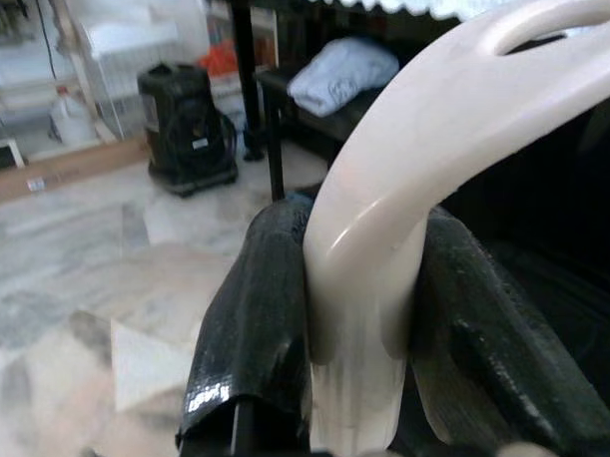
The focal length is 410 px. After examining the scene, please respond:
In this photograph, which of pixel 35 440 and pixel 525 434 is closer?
pixel 525 434

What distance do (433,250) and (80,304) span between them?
3.787ft

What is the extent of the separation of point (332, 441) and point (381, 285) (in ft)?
0.16

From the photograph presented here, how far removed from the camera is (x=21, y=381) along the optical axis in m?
0.87

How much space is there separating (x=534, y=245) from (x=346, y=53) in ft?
1.95

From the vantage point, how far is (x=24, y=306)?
1.03 metres

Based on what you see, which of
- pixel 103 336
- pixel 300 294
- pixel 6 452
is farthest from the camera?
pixel 103 336

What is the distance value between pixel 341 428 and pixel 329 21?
1.01m

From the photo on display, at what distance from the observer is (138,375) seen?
2.888 ft

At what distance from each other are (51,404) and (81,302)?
10.67 inches

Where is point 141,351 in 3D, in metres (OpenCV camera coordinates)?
(-0.377, 0.284, 0.923)

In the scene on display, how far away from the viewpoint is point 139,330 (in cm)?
96.7

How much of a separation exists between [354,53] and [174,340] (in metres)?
0.79

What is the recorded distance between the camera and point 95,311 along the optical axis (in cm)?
101.4

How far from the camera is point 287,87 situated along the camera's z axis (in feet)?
3.32

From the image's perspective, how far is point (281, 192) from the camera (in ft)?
4.33

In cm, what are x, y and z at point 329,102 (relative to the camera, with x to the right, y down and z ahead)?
(5.4, -27.2, 86.3)

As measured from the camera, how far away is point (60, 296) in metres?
1.05

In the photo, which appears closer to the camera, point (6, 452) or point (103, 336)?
point (6, 452)

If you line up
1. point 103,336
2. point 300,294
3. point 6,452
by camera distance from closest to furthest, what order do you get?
point 300,294, point 6,452, point 103,336

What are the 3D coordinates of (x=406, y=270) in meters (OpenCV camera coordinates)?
(0.016, 0.007, 0.064)

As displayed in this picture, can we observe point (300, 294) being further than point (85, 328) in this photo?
No

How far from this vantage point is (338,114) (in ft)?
2.90
